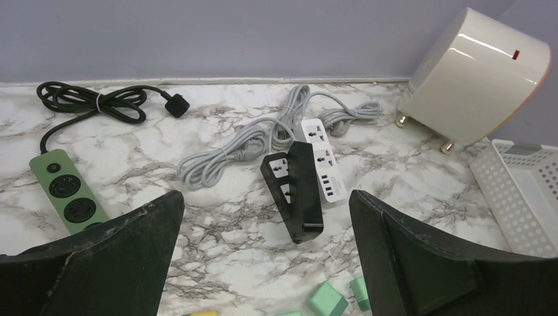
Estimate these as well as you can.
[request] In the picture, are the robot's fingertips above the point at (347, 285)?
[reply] yes
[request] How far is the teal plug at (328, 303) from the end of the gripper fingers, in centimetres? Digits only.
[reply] 32.0
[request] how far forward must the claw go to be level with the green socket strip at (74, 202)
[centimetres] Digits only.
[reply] 12.6
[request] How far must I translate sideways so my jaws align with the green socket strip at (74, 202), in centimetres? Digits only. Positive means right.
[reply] -27.5
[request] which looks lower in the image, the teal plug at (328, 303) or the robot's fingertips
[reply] the teal plug at (328, 303)
